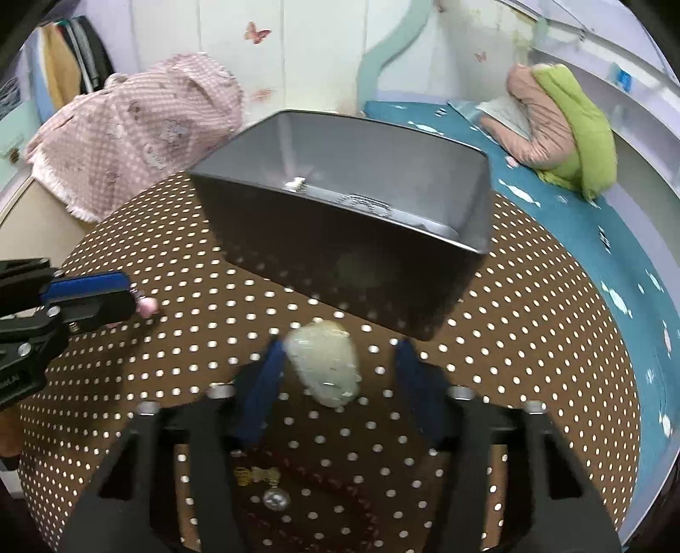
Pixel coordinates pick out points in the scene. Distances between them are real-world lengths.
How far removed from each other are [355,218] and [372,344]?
70 millimetres

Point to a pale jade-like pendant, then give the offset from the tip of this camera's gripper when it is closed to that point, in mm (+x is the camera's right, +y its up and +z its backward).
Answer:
(325, 366), offset (-7, -4, 14)

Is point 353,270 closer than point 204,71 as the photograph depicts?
Yes

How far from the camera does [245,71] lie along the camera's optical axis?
36.67 inches

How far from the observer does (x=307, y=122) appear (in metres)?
0.160

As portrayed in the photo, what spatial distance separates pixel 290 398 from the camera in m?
0.113

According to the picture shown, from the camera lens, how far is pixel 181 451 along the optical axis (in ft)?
0.296

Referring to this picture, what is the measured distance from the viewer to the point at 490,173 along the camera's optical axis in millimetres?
110

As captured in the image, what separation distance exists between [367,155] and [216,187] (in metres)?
0.103

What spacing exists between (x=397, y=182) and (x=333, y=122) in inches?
2.41

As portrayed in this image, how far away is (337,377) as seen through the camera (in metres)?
0.113

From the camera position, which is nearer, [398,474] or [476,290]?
[398,474]

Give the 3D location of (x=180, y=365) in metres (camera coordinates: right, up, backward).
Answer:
(-0.088, -0.049, -0.119)

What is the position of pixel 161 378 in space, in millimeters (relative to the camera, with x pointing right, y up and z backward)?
(-99, -57, -113)

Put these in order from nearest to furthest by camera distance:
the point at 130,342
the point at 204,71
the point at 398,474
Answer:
the point at 398,474
the point at 130,342
the point at 204,71

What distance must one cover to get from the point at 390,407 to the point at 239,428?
0.075 m

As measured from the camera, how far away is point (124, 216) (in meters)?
0.202

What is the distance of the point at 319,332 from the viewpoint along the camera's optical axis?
0.415 feet
